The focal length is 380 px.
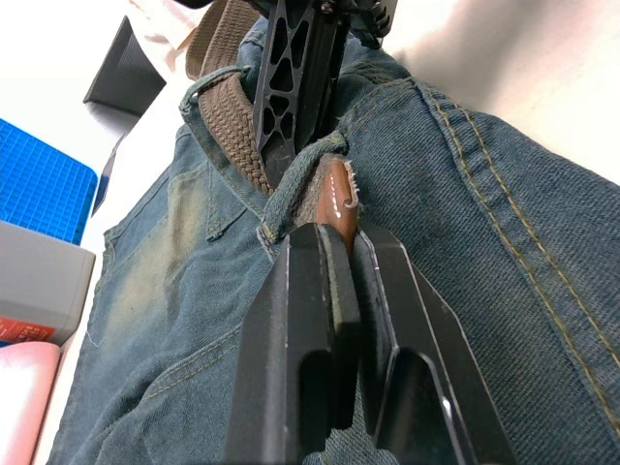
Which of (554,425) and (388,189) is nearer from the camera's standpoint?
(554,425)

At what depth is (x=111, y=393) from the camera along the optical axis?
0.899 ft

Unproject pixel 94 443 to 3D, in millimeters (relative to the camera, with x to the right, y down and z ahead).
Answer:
(-131, 130, 232)

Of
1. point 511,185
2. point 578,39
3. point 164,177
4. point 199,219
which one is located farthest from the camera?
point 164,177

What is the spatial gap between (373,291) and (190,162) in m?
0.313

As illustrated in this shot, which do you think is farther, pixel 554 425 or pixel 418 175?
pixel 418 175

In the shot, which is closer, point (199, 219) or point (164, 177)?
point (199, 219)

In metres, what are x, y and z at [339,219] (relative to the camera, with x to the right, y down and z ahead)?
(0.007, -0.003, 0.090)

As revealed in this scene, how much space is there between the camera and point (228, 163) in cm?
22.2

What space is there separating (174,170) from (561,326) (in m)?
0.342

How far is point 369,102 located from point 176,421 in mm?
178

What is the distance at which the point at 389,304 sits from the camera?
0.201 feet

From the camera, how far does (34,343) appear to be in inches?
16.37

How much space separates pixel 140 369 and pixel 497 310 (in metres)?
0.202

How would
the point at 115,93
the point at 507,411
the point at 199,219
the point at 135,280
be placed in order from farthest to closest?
the point at 115,93
the point at 135,280
the point at 199,219
the point at 507,411

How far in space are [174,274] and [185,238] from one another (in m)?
0.029

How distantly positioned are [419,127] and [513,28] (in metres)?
0.073

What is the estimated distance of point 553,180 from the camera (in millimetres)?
101

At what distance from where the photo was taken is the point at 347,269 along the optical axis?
0.071 m

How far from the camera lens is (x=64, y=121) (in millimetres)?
760

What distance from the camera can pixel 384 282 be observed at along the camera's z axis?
0.065 metres

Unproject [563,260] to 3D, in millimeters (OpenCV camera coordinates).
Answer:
(62, 7, 91)

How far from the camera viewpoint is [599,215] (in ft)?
0.295
